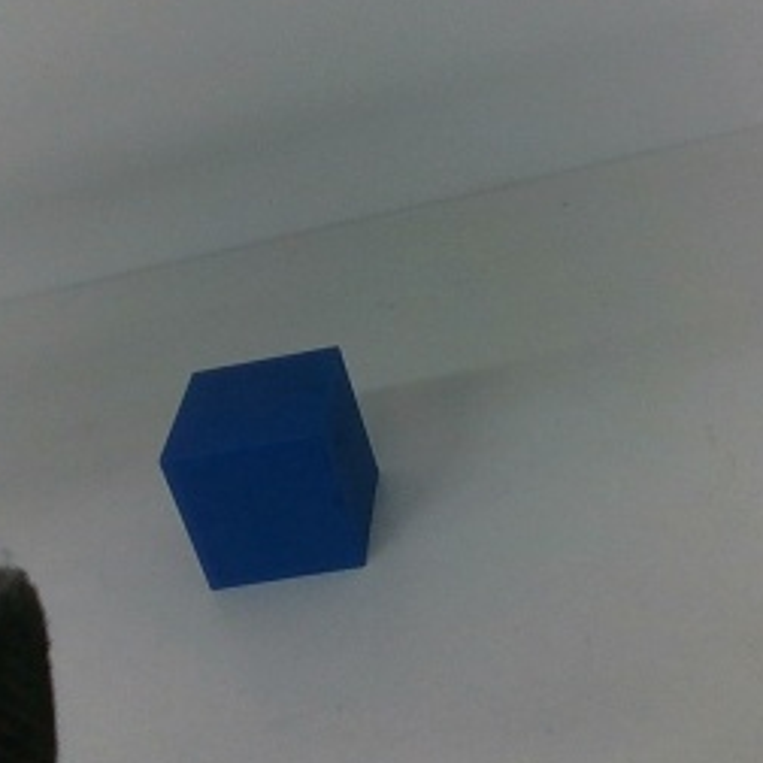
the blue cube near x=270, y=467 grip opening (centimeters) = 6.5
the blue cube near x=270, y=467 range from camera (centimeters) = 39.9
